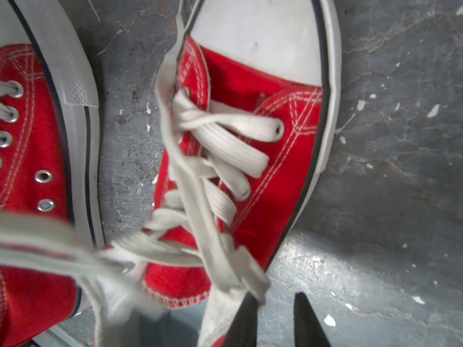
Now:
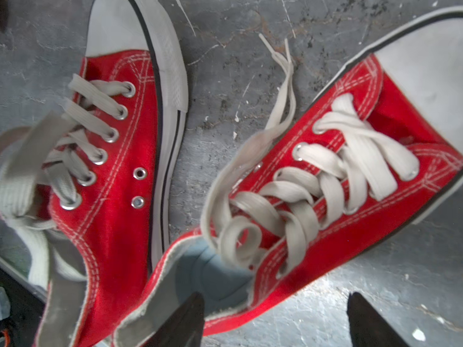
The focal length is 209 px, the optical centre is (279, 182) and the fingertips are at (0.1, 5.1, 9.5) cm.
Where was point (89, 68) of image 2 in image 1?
out of view
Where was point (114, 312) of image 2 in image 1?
[35, 311]
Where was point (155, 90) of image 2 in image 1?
[48, 87]
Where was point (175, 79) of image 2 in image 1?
[71, 72]
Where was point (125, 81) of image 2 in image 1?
[10, 80]
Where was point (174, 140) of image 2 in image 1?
[87, 138]
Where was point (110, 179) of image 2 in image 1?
[8, 185]
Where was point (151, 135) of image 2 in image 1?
[51, 136]
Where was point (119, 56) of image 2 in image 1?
out of view
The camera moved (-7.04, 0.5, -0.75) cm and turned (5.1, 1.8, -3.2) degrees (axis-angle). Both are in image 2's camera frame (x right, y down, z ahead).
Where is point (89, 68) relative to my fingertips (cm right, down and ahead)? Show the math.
In image 1: out of view, so can't triangulate
Depth: about 15.8 cm
Right of the camera: about -14.3 cm
Down from the camera: about -8.0 cm
Offset = (right, down, depth) - fingertips = (-14.3, -8.0, 15.8) - (0.1, 5.1, 9.5) = (-14.4, -13.1, 6.3) cm
Between the fingers? no
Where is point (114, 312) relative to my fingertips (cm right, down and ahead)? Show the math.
In image 1: (35, 311)
Lens distortion: small
Without the rotation = (35, 311) rotated by (-5.1, -1.8, 3.2) degrees = (-5, 328)
Shift in x = -5 - 114 = -119 px
Pixels from centre = -5 - 279 = -284 px
Depth = (focal length * move right - pixels from centre * move ahead) / shift = (209 * (-7.04) - (-284) * (-0.75)) / (-119) = (-1471.36 - 213) / (-119) = -1684.36 / (-119) = 14.2 cm
Right of the camera: about -11.3 cm
Down from the camera: about 8.3 cm
Offset = (right, down, depth) - fingertips = (-11.3, 8.3, 14.2) - (0.1, 5.1, 9.5) = (-11.4, 3.2, 4.7) cm
Between the fingers? no
